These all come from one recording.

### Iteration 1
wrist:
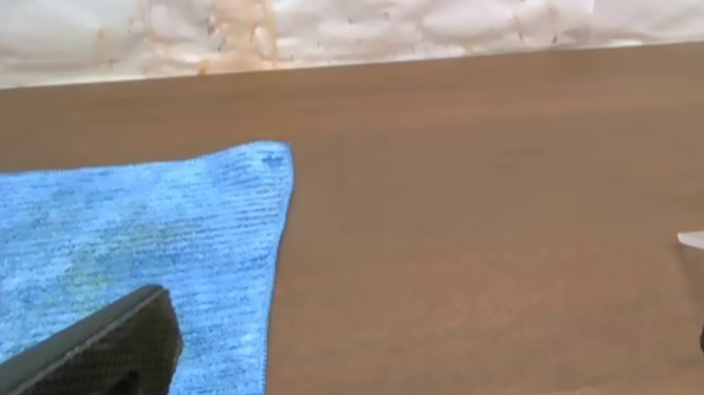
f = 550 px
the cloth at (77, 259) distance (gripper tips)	13.5 inches

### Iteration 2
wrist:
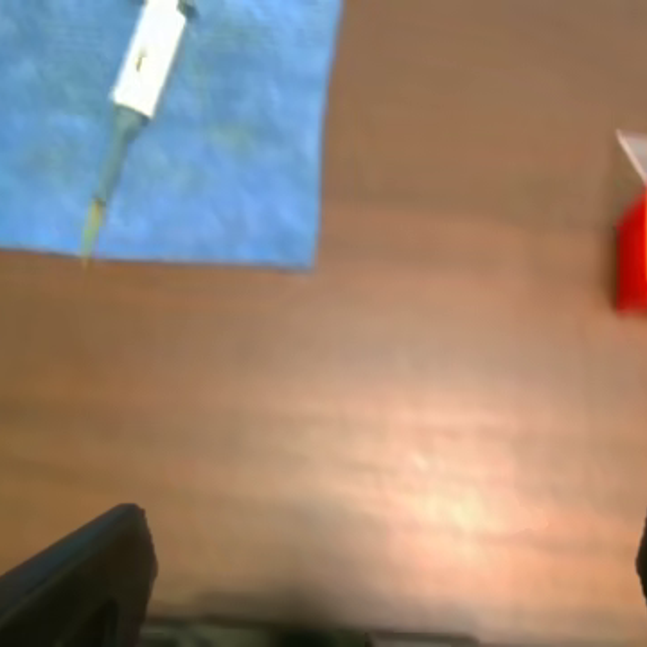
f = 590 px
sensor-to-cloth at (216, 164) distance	18.5 inches

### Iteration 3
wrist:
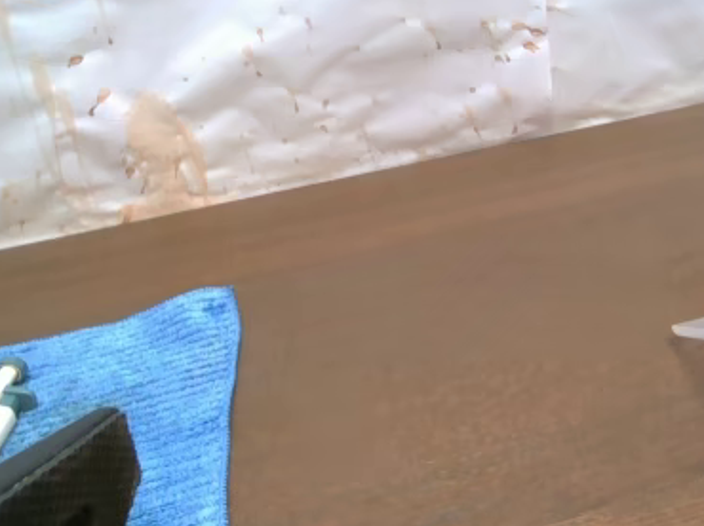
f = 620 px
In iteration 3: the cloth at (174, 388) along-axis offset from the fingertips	8.2 inches
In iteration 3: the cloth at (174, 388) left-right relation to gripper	left
